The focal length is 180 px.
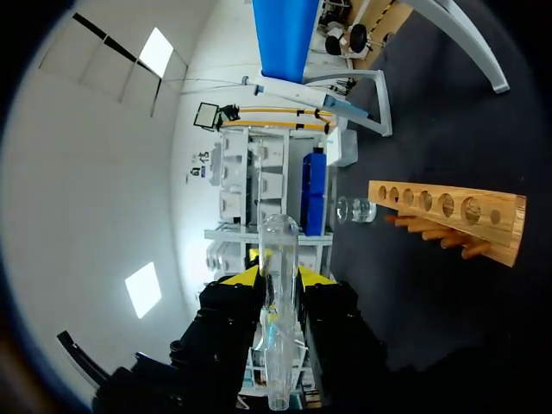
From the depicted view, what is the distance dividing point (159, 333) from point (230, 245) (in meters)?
1.910

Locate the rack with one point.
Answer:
(457, 216)

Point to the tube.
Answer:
[280, 328]

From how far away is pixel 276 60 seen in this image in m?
0.208

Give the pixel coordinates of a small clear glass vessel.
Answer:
(355, 210)

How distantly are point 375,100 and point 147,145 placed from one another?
7.808ft

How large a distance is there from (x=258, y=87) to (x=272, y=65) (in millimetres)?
46

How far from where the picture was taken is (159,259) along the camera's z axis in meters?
2.082

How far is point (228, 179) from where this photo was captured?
1872 millimetres

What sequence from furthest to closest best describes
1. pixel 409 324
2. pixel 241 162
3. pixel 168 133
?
pixel 168 133, pixel 241 162, pixel 409 324

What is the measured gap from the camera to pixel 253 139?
2.214 metres

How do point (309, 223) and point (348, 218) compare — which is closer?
point (348, 218)

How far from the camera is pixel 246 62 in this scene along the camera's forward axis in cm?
218.6

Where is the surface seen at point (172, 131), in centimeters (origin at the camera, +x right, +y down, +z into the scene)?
(-161.6, -105.5, 227.4)

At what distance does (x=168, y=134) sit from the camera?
7.147ft

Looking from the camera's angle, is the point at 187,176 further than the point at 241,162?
Yes

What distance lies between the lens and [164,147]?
2120mm

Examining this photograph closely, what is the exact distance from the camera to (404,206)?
175 mm

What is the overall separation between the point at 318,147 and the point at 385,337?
1817mm

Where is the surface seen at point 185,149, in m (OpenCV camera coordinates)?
(-1.381, -0.753, 2.332)
